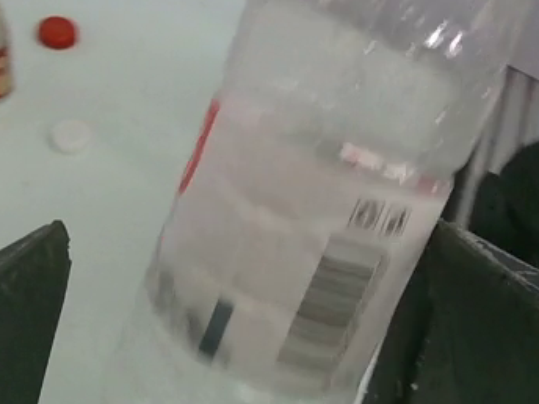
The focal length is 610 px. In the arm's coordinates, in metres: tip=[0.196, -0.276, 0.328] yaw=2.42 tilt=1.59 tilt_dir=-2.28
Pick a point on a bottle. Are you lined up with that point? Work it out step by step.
Bottle: at (383, 19)
Where the gripper would land, going straight down: (246, 238)
Offset right in the image ~ 0.017 m
Offset up in the image ~ 0.023 m
Image right, in the arm's axes = (cos(yaw), sin(yaw)) = (cos(2.42), sin(2.42)) = (-0.751, 0.661)
Image up, in the arm's axes = (-sin(yaw), cos(yaw)) = (-0.661, -0.751)
Move = offset right * image right + offset up * image up = 0.017 * (-0.751, 0.661) + 0.023 * (-0.661, -0.751) = (-0.028, -0.006) m
Goal = tip + move = (0.196, -0.276) + (-0.028, -0.006) = (0.168, -0.282) m
Length of the move = sqrt((-0.028)**2 + (-0.006)**2) = 0.029 m
Lined up (within 0.02 m)? 0.029 >= 0.02, so no
